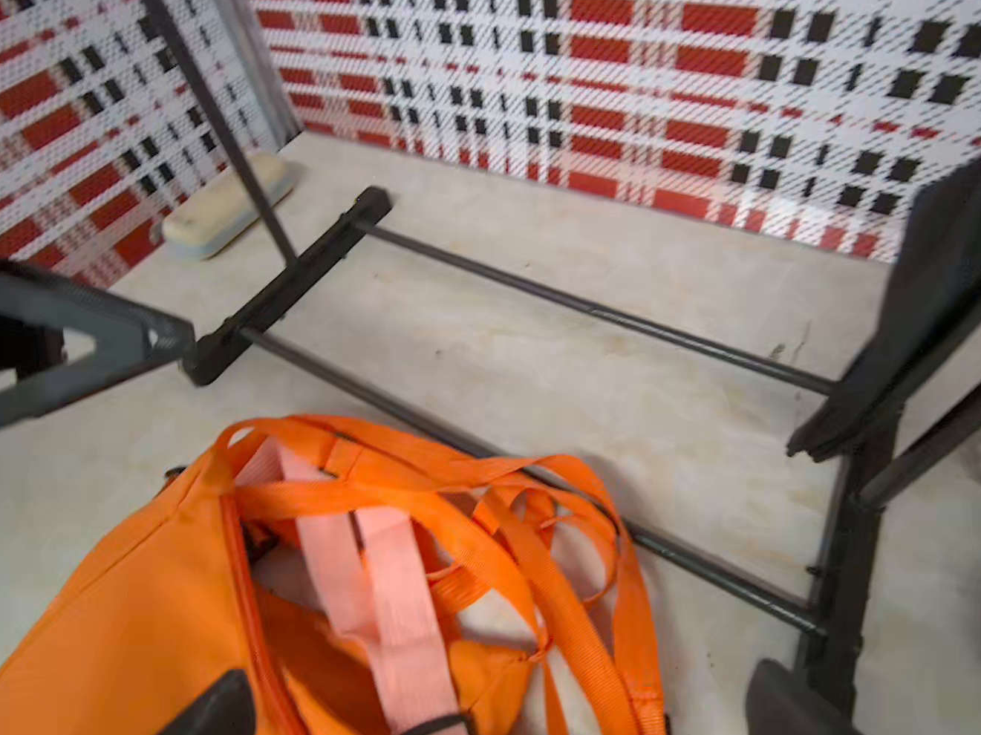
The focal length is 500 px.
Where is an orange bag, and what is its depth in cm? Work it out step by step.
Pixel: (160, 618)
Endpoints: (21, 643), (656, 643)
Size in the image = 656 - 21 = 635 px
True size ≈ 35.2 cm
Depth = focal length × true size / size in the image = 500 × 35.2 / 635 = 27.7 cm
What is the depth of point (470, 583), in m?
0.37
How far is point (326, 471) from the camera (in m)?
0.39
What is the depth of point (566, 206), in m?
0.61
